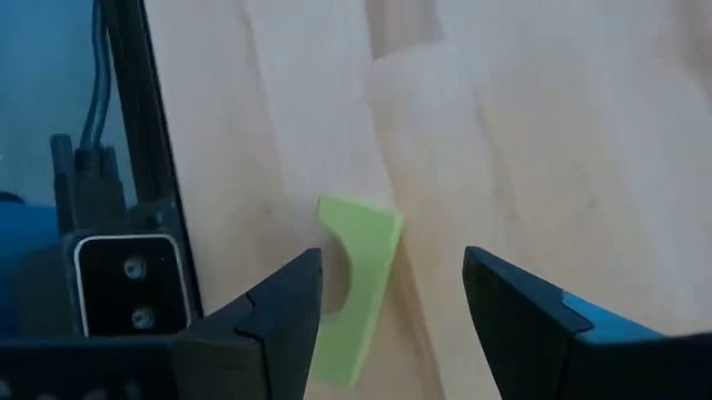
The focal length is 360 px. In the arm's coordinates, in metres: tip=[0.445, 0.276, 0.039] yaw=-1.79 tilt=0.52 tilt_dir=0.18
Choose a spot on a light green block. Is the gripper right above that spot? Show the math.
Light green block: pixel (364, 226)
Spot straight below the gripper: (410, 257)
Gap right in the picture ≈ -0.013 m
Gap up in the picture ≈ 0.011 m
Picture right, in the arm's axes = (cos(yaw), sin(yaw)) = (cos(-1.79), sin(-1.79)) = (-0.217, -0.976)
Picture up, in the arm's axes = (-sin(yaw), cos(yaw)) = (0.976, -0.217)
Move = gap right × picture right + gap up × picture up = -0.013 × (-0.217, -0.976) + 0.011 × (0.976, -0.217) = (0.014, 0.010) m
Target = tip + move = (0.445, 0.276) + (0.014, 0.010) = (0.459, 0.286) m
Distance to move = √(0.014² + 0.010²) = 0.017 m
Lined up (within 0.02 m)? 0.017 < 0.02, so yes
